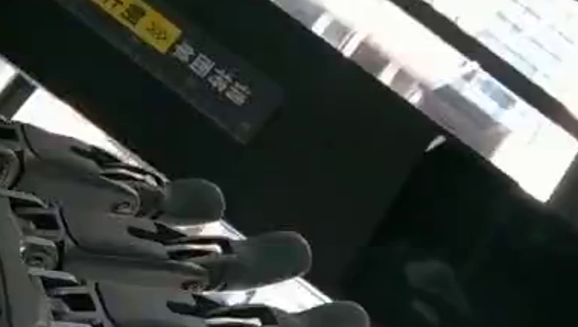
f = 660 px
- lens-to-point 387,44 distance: 2.713 metres
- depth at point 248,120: 0.479 metres
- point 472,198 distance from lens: 0.497 metres
